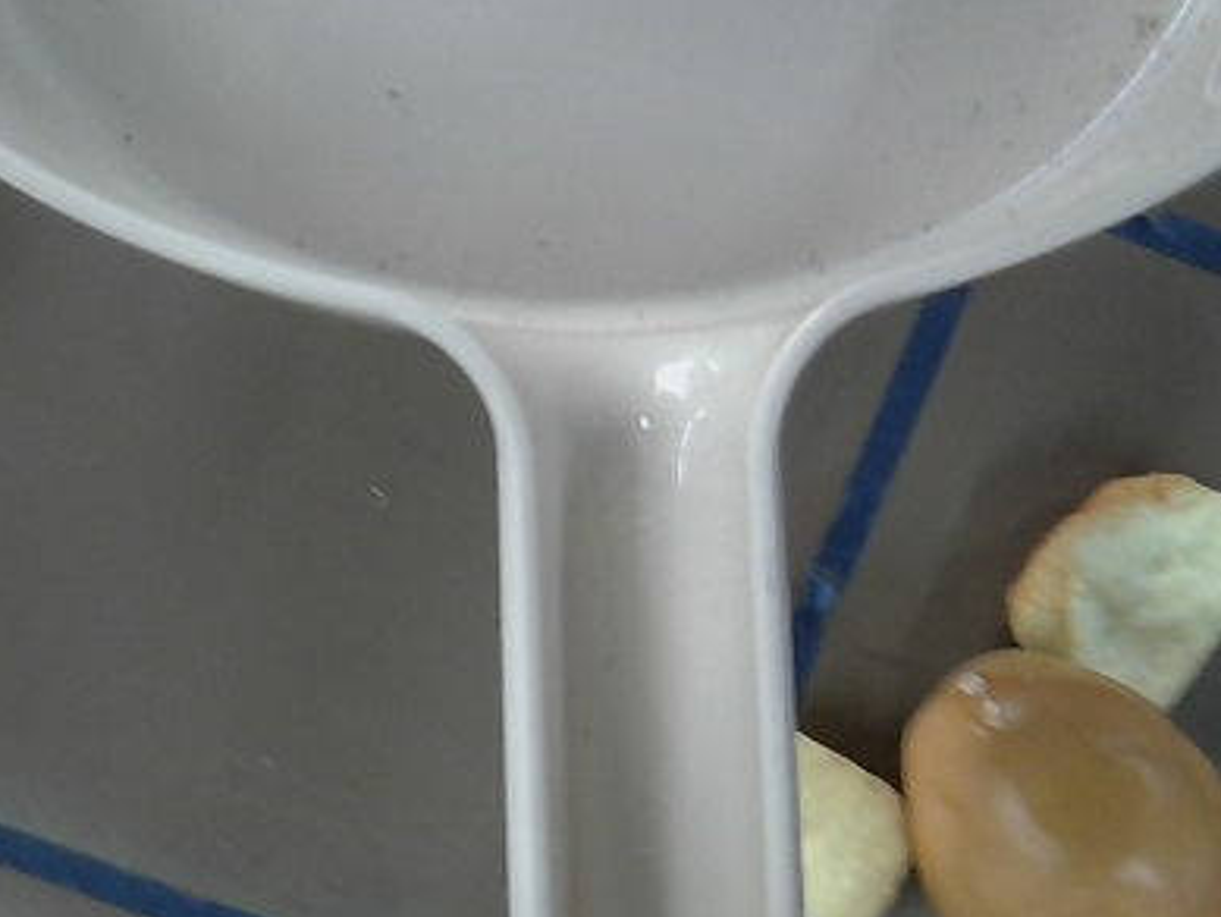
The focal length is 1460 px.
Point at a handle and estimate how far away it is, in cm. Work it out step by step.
Pixel: (645, 585)
Opposite edges: (512, 882), (794, 872)
Span in the image = sqrt((794 - 512)**2 + (882 - 872)**2) = 282 px
Real span ~ 2.8 cm
Depth = focal length * real span / span in the image = 1460 * 2.8 / 282 = 14.5 cm
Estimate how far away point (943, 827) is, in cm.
35.8
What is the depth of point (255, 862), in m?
0.413
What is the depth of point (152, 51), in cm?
20.9
